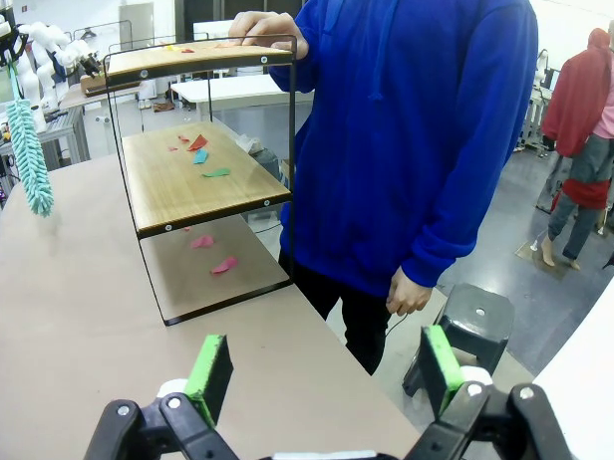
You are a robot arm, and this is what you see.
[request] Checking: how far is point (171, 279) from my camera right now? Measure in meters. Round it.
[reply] The camera is 0.56 m from point (171, 279).
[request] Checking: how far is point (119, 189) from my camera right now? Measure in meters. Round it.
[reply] The camera is 0.82 m from point (119, 189).
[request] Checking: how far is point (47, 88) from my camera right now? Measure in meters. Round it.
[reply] The camera is 2.08 m from point (47, 88).
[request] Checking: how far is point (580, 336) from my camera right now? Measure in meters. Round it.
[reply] The camera is 0.45 m from point (580, 336).
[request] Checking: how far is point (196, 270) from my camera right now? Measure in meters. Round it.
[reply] The camera is 0.59 m from point (196, 270).
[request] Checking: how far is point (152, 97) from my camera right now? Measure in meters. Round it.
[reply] The camera is 5.07 m from point (152, 97).
